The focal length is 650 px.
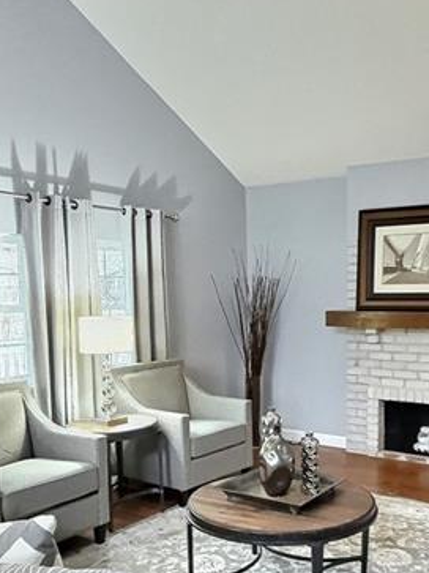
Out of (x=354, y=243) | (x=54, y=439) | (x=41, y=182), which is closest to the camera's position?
(x=54, y=439)

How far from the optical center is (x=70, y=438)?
145 inches

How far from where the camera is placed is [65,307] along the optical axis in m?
4.38

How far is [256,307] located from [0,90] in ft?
8.77

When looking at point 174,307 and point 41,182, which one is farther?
point 174,307

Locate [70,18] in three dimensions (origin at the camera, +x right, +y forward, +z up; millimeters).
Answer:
(-922, 4583, 1725)

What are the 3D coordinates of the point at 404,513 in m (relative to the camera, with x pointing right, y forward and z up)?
(1.15, 3.72, -1.38)

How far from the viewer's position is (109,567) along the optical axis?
10.5 feet

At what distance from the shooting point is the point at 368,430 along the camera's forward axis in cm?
527

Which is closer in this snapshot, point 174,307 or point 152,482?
point 152,482

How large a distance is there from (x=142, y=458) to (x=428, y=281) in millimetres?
2500

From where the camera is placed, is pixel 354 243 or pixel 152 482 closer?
pixel 152 482

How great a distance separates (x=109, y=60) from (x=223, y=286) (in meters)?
2.02

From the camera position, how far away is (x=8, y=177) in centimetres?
424

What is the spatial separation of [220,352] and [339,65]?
102 inches

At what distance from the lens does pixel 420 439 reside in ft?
16.5

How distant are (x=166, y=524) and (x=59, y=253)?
6.12ft

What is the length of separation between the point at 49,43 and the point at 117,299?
1718 millimetres

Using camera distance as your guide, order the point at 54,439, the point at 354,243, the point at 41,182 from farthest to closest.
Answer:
the point at 354,243 > the point at 41,182 > the point at 54,439

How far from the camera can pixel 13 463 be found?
3652 millimetres

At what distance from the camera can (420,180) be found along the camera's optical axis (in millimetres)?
4966

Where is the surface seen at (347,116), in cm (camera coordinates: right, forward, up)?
(98, 479, 122)

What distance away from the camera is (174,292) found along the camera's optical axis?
5354 mm
